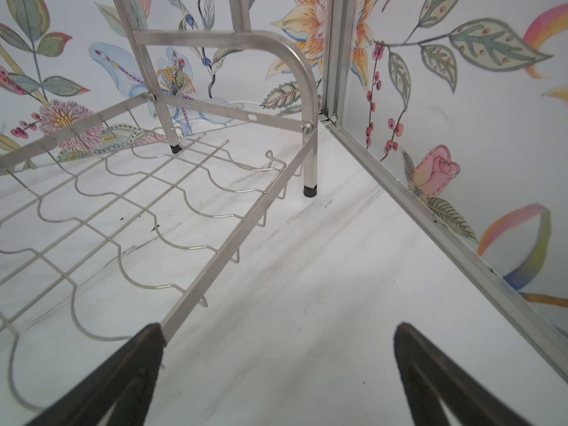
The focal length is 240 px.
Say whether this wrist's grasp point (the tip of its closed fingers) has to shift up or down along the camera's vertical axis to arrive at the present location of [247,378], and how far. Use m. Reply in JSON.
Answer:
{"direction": "down", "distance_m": 0.059}

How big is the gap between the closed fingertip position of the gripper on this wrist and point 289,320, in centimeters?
10.0

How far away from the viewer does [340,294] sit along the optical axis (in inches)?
7.98

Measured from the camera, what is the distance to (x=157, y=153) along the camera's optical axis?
368mm

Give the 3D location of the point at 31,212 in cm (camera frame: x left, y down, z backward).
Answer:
(31.8, -0.1, -28.8)

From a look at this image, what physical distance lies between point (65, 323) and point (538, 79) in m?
0.424

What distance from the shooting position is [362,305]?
19.6 centimetres

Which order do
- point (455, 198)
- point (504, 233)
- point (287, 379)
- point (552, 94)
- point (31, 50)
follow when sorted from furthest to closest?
point (31, 50), point (455, 198), point (504, 233), point (552, 94), point (287, 379)

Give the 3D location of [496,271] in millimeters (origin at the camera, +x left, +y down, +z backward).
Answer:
(-224, 57, -264)

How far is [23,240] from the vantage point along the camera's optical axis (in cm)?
25.6

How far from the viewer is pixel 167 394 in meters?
0.162

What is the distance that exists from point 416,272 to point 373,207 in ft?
0.252

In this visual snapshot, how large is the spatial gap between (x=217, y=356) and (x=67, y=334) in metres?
0.127

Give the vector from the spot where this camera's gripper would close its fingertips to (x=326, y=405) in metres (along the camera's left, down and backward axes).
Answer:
(-0.031, 0.066, -0.059)

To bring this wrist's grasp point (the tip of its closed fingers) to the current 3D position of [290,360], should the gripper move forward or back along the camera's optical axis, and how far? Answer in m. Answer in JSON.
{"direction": "forward", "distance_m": 0.076}

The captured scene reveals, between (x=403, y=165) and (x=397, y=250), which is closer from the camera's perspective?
(x=397, y=250)

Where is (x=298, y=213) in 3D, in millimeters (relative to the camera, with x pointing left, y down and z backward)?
(-15, -1, -267)

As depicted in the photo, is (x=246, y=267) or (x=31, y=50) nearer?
(x=246, y=267)

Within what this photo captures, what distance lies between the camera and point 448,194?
296 mm

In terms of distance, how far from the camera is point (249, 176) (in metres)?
0.315

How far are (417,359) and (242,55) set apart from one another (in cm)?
45.7

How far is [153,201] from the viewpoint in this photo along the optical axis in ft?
0.954

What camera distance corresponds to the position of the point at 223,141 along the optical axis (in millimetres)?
385

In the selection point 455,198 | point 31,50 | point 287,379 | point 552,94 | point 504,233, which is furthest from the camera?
point 31,50

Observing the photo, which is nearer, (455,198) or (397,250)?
(397,250)

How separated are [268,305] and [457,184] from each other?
0.816ft

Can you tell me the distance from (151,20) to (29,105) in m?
0.231
